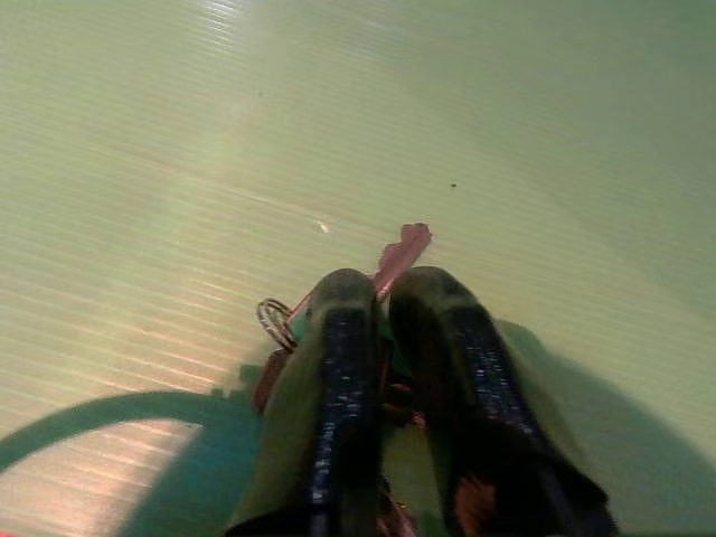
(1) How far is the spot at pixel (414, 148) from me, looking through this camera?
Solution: 0.137 meters
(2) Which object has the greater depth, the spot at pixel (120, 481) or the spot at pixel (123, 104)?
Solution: the spot at pixel (123, 104)
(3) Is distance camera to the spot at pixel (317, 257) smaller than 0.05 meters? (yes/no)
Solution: no
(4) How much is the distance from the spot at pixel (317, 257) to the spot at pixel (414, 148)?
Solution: 0.047 meters
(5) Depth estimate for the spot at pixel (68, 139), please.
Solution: 0.128 meters
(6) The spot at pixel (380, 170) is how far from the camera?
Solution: 0.133 meters
